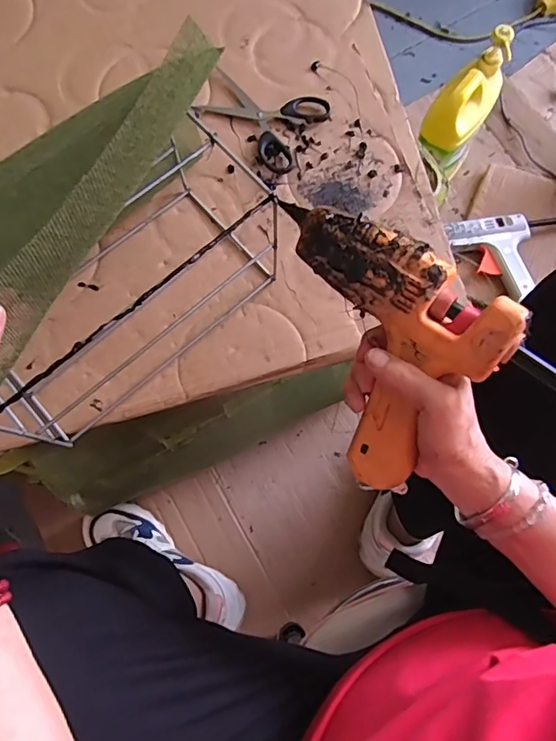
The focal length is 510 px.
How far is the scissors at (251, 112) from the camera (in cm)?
54.6
